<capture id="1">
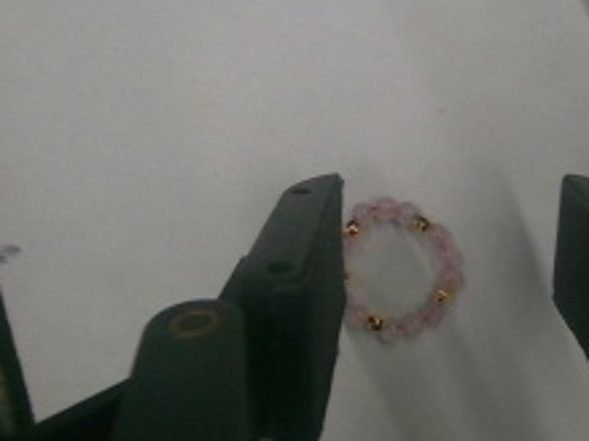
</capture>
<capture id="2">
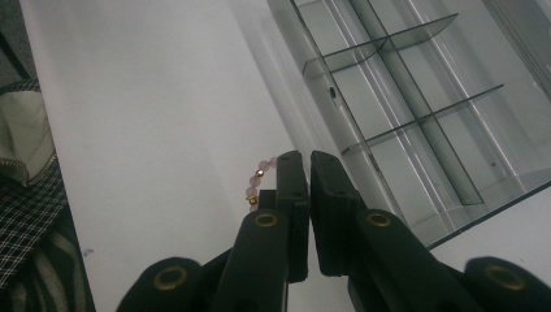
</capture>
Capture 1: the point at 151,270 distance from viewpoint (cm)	12.6
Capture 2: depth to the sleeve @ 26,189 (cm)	21.2
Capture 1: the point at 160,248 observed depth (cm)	12.6
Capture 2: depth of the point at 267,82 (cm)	19.5
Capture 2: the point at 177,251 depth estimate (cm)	16.0
